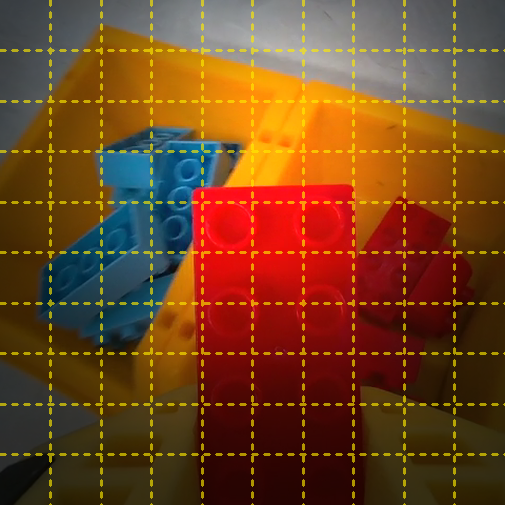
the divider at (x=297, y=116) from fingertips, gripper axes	Right by 0.8 centimetres, then up by 4.7 centimetres, then forward by 12.2 centimetres
